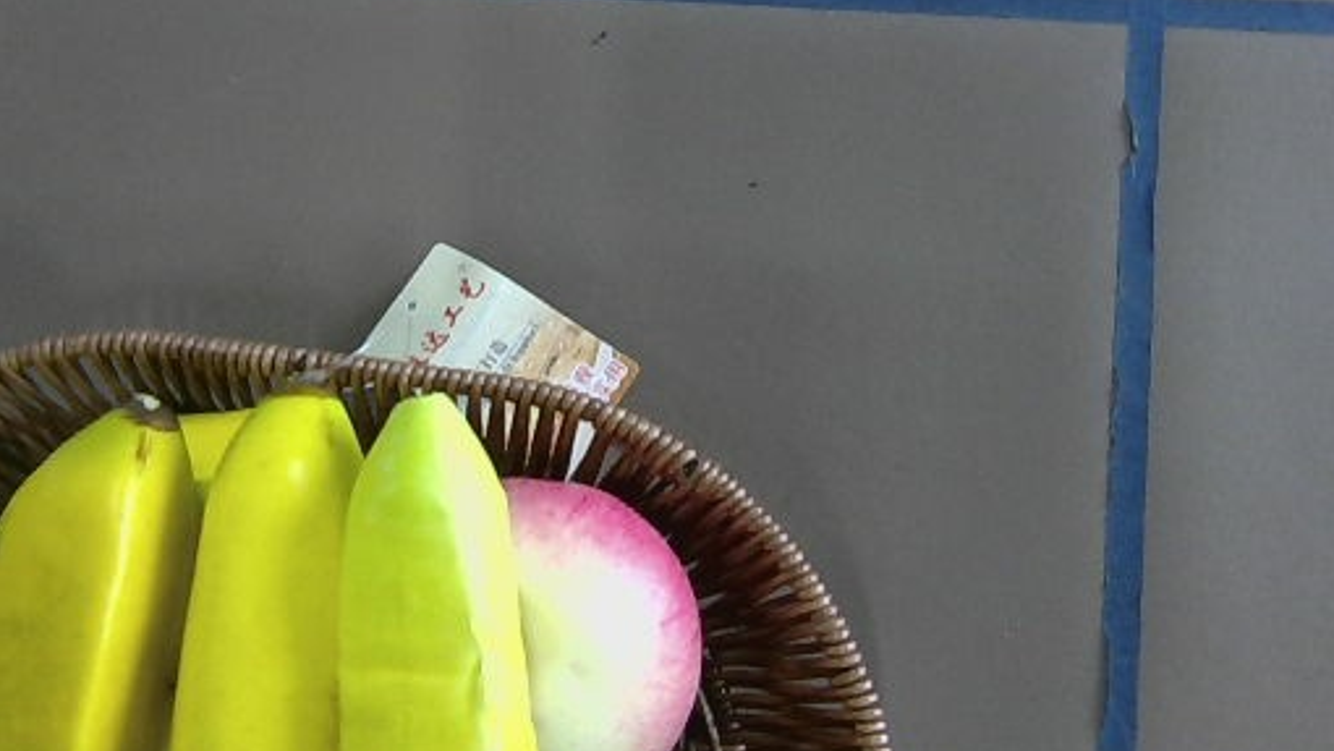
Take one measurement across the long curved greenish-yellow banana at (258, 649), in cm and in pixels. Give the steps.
True span ~ 3.2 cm
Edge pixels: (185, 646), (336, 653)
Span in pixels = sqrt((336 - 185)**2 + (653 - 646)**2) = 151 px
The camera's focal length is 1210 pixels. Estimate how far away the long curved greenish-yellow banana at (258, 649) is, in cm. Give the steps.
Distance = focal length * true span / span in pixels = 1210 * 3.2 / 151 = 25.6 cm
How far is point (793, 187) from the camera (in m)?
0.358
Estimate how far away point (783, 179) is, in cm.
35.8
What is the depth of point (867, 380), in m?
0.348
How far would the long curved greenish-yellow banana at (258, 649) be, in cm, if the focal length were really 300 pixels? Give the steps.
Distance = focal length * true span / span in pixels = 300 * 3.2 / 151 = 6.4 cm
